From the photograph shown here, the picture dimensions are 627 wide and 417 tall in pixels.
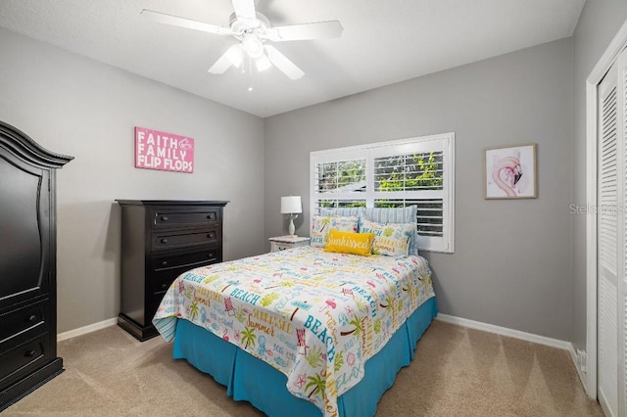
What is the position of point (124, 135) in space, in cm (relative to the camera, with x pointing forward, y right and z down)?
(299, -201, -78)

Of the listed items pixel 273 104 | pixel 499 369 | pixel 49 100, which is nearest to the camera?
pixel 499 369

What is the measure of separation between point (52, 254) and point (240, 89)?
252cm

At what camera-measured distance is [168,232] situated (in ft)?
9.21

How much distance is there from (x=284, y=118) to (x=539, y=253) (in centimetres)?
357

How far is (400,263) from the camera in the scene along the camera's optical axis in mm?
2500

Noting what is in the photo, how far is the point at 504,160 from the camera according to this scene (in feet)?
8.70

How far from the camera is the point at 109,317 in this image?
290cm

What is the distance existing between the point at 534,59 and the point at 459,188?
4.23 feet

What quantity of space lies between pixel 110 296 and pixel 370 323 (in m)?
2.77

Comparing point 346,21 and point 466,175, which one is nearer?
point 346,21

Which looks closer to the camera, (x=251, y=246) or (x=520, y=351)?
(x=520, y=351)

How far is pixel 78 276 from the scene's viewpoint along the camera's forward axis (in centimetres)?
269

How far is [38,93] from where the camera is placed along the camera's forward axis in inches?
96.1

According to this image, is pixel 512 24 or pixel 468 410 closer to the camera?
pixel 468 410

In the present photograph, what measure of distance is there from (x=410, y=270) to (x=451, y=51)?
2067mm

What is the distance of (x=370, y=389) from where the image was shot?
1.60 meters

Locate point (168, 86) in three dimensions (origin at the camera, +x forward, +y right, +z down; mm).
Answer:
(3357, -1739, -1458)

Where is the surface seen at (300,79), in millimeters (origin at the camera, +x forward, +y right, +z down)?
(3221, -152, -1477)

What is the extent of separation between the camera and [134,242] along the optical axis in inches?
109

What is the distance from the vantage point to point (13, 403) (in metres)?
1.75

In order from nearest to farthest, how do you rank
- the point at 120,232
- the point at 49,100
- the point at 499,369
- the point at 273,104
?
the point at 499,369
the point at 49,100
the point at 120,232
the point at 273,104

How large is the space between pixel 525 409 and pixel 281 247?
9.30 ft
